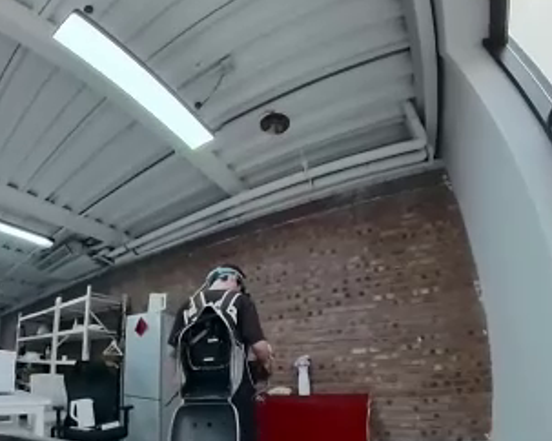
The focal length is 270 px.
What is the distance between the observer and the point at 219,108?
229.9 cm

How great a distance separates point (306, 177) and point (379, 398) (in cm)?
196.4

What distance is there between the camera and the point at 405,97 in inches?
95.03

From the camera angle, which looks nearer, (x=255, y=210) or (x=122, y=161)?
(x=122, y=161)

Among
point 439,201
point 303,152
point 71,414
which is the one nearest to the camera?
point 71,414

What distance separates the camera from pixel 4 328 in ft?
11.119

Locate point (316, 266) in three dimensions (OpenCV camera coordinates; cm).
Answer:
(38.7, 42.6, 264.3)

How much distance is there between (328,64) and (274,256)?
5.768ft

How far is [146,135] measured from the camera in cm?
234.4

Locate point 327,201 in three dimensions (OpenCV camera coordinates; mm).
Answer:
(514, -199, 2923)

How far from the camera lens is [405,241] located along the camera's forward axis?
2444mm

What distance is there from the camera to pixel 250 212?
3038 millimetres

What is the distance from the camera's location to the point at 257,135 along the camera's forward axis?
2.635 meters

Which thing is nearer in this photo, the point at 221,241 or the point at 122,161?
the point at 122,161

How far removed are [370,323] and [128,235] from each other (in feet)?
10.869

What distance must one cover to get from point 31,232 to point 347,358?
3677mm

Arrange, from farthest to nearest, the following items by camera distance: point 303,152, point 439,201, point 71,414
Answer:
point 303,152 → point 439,201 → point 71,414

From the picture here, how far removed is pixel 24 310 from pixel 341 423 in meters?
5.697

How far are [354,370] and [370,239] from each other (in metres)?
1.164

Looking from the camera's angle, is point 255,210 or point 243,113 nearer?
point 243,113

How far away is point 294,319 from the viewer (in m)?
2.479

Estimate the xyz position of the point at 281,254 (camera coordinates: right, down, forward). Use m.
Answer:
(0.060, 0.336, 2.839)

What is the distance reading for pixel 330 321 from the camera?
92.89 inches
